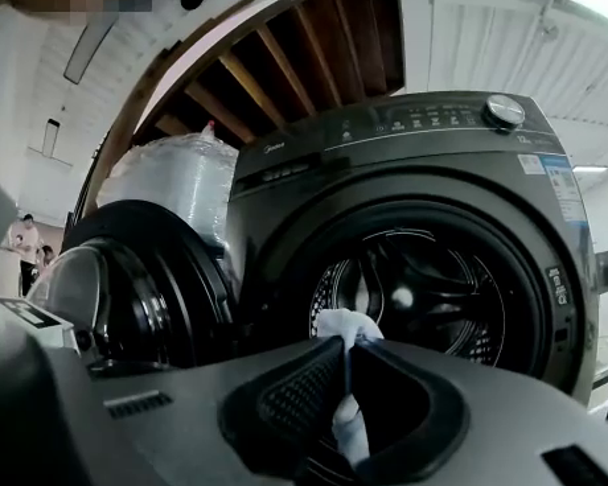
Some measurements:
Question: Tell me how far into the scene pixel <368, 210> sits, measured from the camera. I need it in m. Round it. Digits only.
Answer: 0.24

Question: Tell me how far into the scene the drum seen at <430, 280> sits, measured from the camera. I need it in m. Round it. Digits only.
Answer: 0.55

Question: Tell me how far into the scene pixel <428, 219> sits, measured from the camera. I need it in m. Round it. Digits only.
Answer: 0.21

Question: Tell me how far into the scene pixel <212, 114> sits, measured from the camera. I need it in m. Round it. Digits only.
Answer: 1.18

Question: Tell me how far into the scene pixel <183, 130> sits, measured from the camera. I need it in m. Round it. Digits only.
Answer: 1.22

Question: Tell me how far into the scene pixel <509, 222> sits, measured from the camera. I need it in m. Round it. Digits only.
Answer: 0.16

